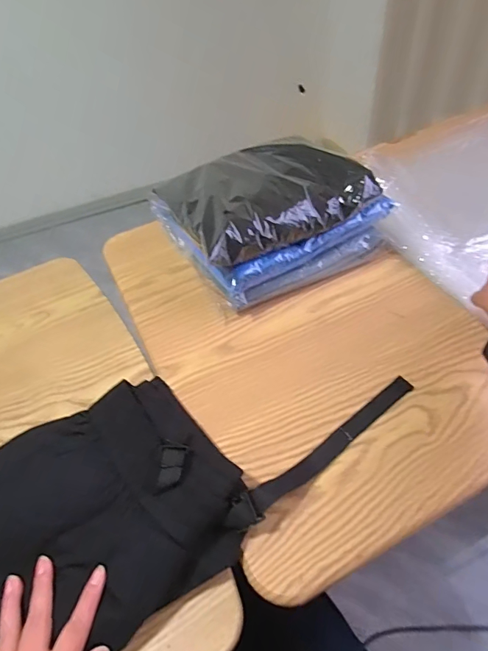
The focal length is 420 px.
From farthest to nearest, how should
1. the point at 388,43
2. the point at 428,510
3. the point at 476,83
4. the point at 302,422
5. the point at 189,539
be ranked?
the point at 388,43, the point at 476,83, the point at 302,422, the point at 428,510, the point at 189,539

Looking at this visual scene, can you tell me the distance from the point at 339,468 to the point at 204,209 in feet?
1.128

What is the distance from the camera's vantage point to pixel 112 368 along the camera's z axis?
54.8 centimetres

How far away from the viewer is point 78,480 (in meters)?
0.410

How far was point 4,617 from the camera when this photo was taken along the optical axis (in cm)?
35.1

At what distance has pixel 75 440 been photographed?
43.0 cm

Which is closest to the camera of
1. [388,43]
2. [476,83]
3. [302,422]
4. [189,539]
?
[189,539]

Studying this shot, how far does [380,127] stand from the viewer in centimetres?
155.7

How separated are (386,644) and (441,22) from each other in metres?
1.638

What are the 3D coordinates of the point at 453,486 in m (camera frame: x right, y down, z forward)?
(0.202, 0.155, 0.415)

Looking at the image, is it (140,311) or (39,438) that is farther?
(140,311)

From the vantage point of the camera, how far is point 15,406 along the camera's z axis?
1.705 feet

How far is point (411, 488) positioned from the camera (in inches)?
16.33

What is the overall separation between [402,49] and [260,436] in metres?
1.435

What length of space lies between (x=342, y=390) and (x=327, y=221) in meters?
0.217

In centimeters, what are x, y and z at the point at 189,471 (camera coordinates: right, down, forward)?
(-5.1, 13.7, 40.1)

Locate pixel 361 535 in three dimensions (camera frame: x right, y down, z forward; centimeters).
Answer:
(10.7, 19.2, 39.3)

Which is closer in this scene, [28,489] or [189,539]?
[189,539]

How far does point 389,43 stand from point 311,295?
1260mm

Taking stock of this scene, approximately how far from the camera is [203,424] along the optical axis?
475 millimetres

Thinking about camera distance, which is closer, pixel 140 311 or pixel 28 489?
pixel 28 489

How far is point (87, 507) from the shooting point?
0.398 metres

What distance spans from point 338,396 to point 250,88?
203.4 centimetres
